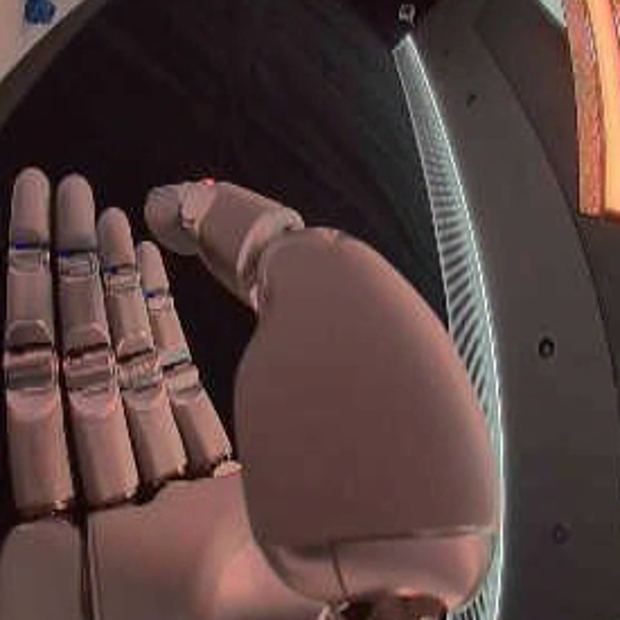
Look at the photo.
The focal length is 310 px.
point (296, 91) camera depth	1.24 meters
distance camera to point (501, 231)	1.62 meters
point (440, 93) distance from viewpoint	2.14 meters
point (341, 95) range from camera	1.54 meters
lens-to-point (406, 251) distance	1.61 meters
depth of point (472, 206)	1.82 meters
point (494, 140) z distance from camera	1.69 meters
